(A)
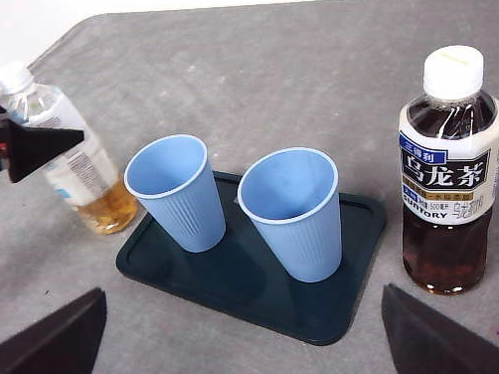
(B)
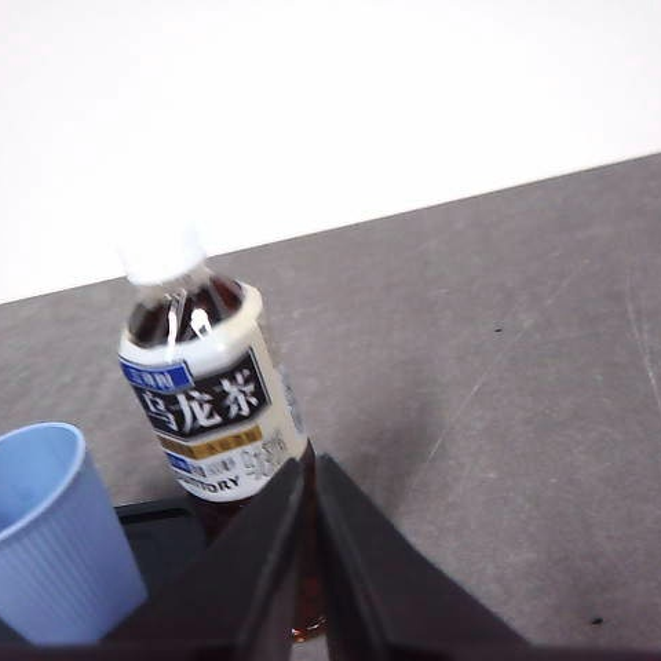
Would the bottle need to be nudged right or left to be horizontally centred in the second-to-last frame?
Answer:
left
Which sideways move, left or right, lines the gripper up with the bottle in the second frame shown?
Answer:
left
